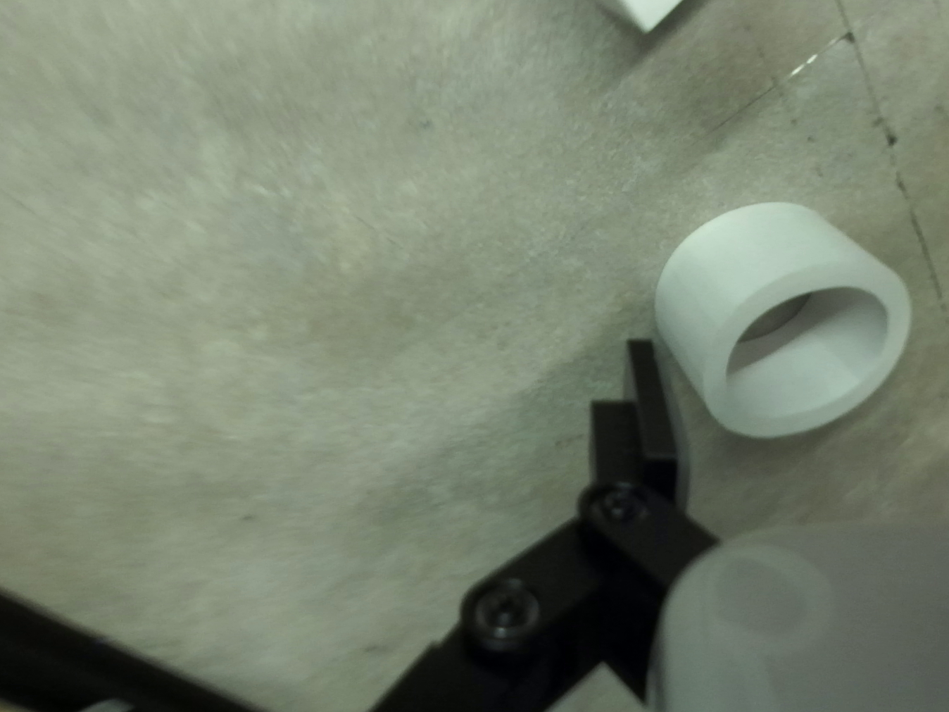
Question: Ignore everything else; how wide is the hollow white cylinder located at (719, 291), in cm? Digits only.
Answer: 6.2

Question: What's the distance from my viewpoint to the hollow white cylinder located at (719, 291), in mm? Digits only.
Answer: 212

